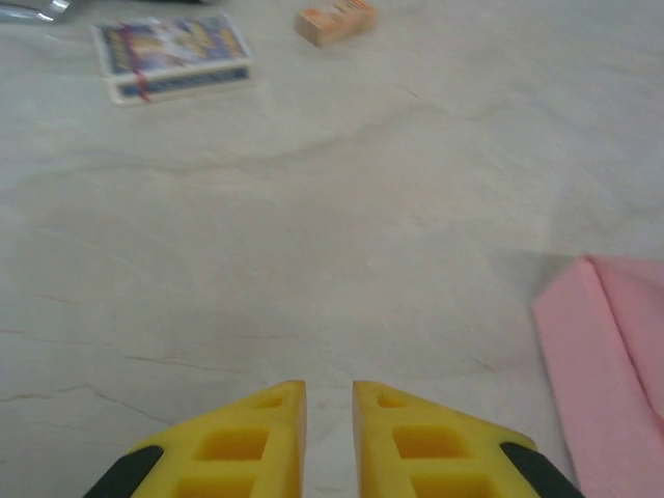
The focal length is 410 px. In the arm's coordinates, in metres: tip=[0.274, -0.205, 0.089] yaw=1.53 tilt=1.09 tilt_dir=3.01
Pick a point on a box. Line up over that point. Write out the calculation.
Box: at (156, 59)
Where the gripper would land: (297, 457)
Error right in the image: about -0.096 m
Error up in the image: about 0.213 m
Image right, in the arm's axes = (cos(yaw), sin(yaw)) = (cos(1.53), sin(1.53)) = (0.041, 0.999)
Image up, in the arm's axes = (-sin(yaw), cos(yaw)) = (-0.999, 0.041)
Move = error right * image right + error up * image up = -0.096 * (0.041, 0.999) + 0.213 * (-0.999, 0.041) = (-0.217, -0.087) m
New position = tip + move = (0.274, -0.205) + (-0.217, -0.087) = (0.057, -0.292) m
Distance to move = sqrt((-0.217)^2 + (-0.087)^2) = 0.234 m
Lined up before moving (within 0.02 m)? 0.234 >= 0.02, so no
